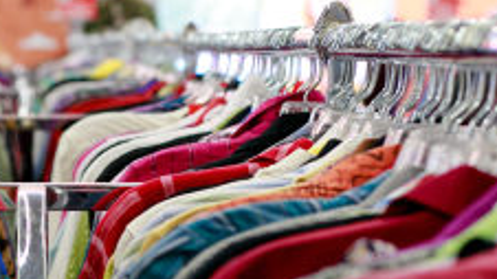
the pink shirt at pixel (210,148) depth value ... 215.0 centimetres
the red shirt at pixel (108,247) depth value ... 187.3 centimetres
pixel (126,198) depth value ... 187.6 centimetres
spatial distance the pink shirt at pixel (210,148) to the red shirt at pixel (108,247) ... 31.7 centimetres
